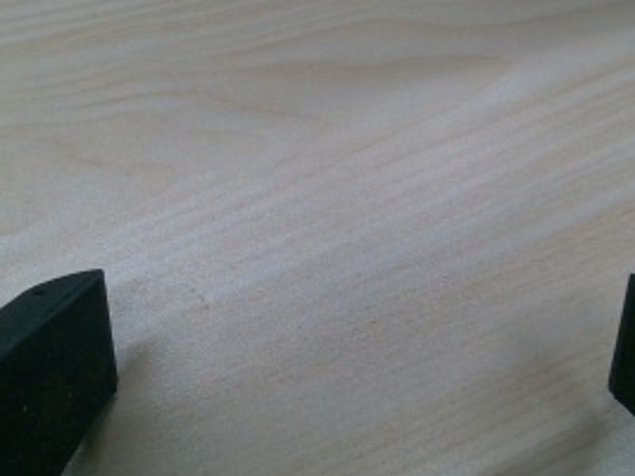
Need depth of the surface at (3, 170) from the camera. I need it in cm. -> 16.7 cm.
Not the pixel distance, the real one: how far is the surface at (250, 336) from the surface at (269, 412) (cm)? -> 2.2 cm.
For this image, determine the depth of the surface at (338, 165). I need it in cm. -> 17.7 cm.
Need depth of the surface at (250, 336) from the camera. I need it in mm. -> 144 mm.
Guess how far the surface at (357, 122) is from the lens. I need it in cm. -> 18.8 cm.
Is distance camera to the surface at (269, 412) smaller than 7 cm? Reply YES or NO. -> NO.
